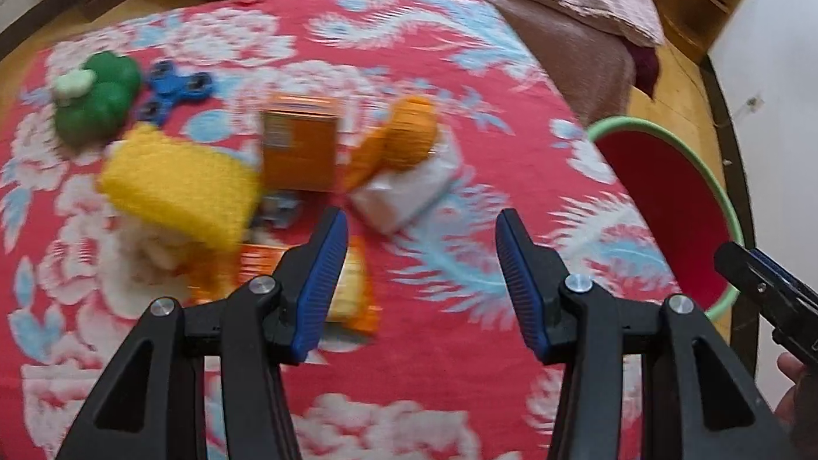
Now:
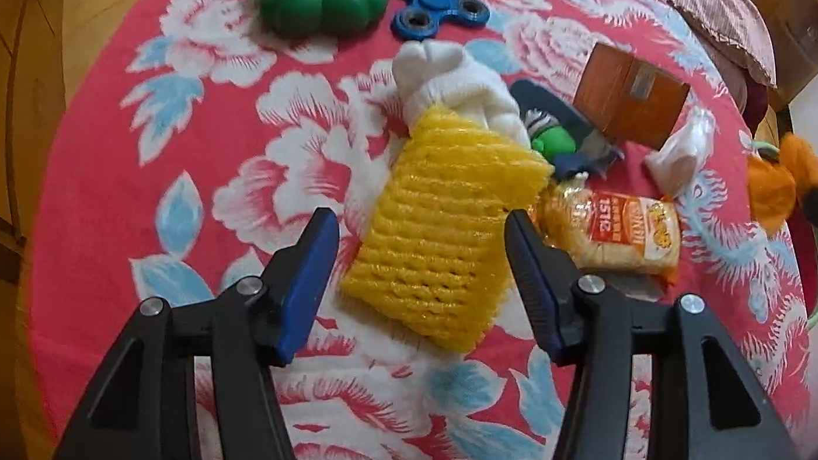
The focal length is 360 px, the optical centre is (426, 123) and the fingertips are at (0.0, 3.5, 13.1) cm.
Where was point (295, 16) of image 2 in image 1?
[68, 132]
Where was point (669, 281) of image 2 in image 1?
[359, 329]
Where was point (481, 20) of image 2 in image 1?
[204, 93]
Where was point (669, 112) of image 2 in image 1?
[320, 153]
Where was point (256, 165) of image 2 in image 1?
[55, 246]
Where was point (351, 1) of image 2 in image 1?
[99, 111]
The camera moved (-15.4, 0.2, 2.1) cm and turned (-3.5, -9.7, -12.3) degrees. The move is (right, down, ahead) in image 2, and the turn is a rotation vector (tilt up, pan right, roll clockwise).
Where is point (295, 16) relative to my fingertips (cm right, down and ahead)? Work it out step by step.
Same point in image 1: (68, 132)
Lens distortion: too large to triangulate
Depth by eye ≈ 18.4 cm
Right of the camera ≈ -7.2 cm
Down from the camera ≈ -6.0 cm
From the fingertips = (right, down, depth) - fingertips = (-7.2, -6.0, 18.4) - (0.0, 3.5, 13.1) = (-7.2, -9.5, 5.3) cm
If I closed now, would that point be between the fingertips? no
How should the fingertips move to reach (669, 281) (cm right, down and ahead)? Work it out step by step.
Same point in image 1: (359, 329)
Lens distortion: too large to triangulate
Depth by eye ≈ 14.4 cm
Right of the camera ≈ 12.8 cm
Down from the camera ≈ 8.3 cm
From the fingertips = (right, down, depth) - fingertips = (12.8, 8.3, 14.4) - (0.0, 3.5, 13.1) = (12.8, 4.8, 1.3) cm
If I closed now, would that point be between the fingertips? no
